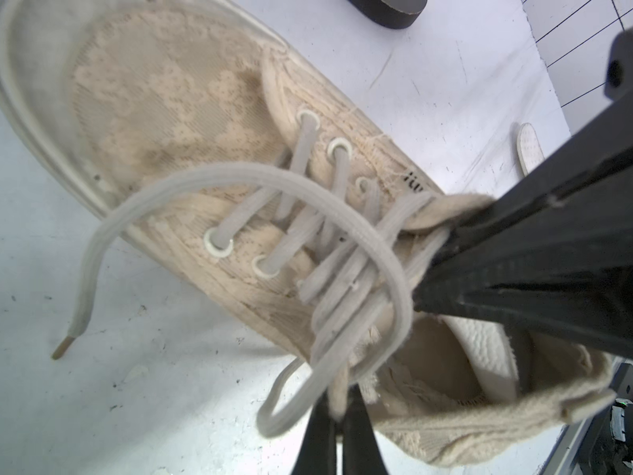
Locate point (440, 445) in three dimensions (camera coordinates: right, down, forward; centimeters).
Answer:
(4.4, 6.9, 9.2)

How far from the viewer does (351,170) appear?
9.2cm

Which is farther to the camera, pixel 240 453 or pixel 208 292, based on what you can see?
pixel 240 453

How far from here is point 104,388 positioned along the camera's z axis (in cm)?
12.3

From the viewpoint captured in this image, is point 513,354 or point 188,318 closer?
point 513,354

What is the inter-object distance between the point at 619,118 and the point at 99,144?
0.14 m

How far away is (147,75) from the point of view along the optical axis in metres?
0.09

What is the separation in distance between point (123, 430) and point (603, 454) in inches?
18.10

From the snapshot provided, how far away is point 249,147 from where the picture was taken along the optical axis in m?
0.10

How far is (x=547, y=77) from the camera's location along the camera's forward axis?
1.455 ft

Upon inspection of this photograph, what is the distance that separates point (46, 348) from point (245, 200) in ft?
0.38

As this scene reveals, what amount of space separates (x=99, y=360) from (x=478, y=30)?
507 millimetres

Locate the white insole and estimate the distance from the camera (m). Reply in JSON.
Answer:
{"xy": [483, 353], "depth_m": 0.089}

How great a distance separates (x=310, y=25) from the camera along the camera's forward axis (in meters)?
0.22

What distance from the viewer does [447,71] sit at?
298 millimetres

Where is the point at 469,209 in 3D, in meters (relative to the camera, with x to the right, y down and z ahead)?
(0.047, -0.008, 0.080)

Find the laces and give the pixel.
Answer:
(332, 255)

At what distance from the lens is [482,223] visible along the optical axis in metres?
0.08

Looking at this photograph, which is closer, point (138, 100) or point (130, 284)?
point (138, 100)
